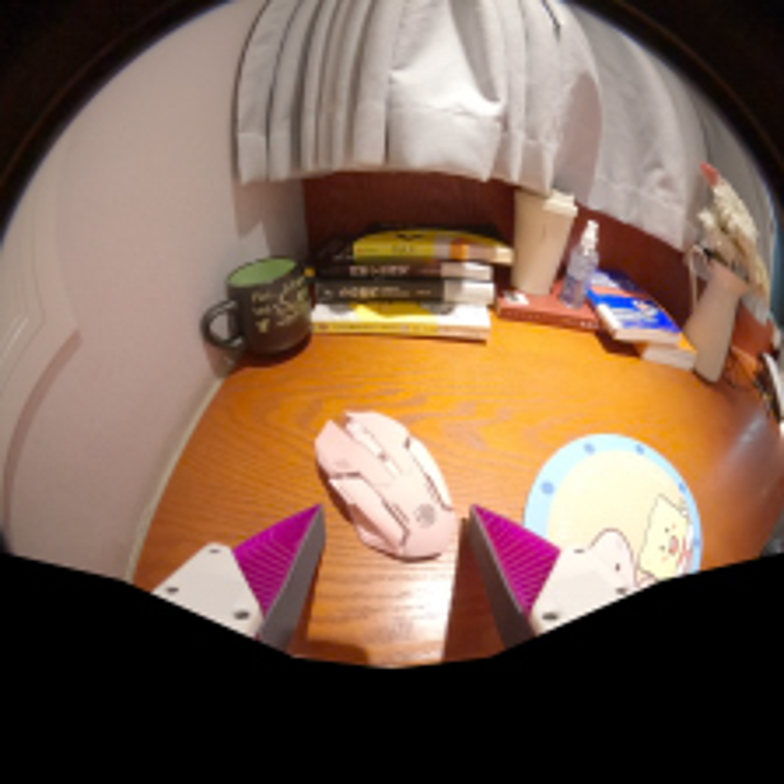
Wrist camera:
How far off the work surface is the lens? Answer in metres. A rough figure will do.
0.20
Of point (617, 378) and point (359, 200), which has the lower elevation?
point (617, 378)
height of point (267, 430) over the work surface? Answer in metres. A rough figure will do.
0.00
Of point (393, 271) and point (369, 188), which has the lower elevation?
point (393, 271)
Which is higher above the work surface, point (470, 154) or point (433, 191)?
point (470, 154)
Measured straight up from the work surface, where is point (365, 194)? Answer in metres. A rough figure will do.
0.14
